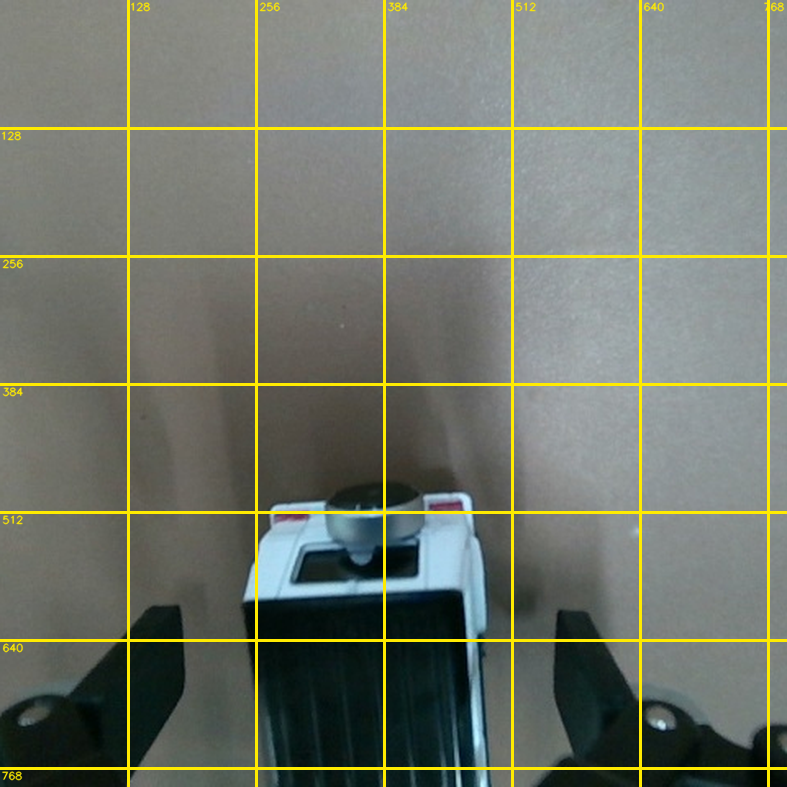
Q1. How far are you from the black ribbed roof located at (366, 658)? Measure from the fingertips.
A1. 4.3 centimetres

